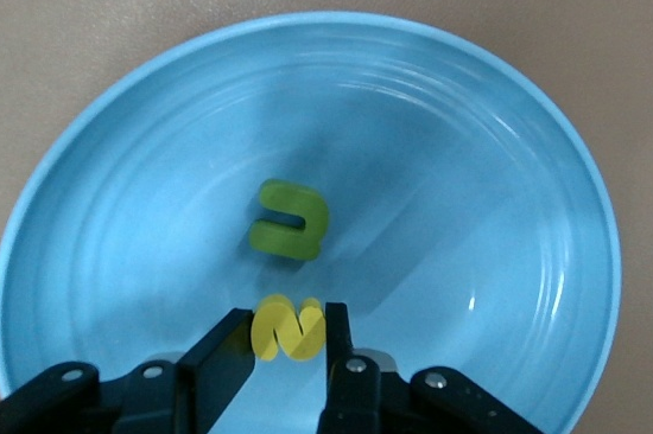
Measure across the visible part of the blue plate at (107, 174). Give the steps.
True size ≈ 18.1 cm
Opposite edges: (22, 193), (618, 235)
Size in the image = √((618 - 22)² + (235 - 193)²) = 597 px
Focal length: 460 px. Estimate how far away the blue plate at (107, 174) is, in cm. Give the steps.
Distance = focal length · true size / size in the image = 460 · 18.1 / 597 = 13.9 cm
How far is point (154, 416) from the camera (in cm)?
9.0
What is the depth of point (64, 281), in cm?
14.2
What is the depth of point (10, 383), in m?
0.131
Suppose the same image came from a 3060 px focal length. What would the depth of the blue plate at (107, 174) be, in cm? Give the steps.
Distance = focal length · true size / size in the image = 3060 · 18.1 / 597 = 92.8 cm
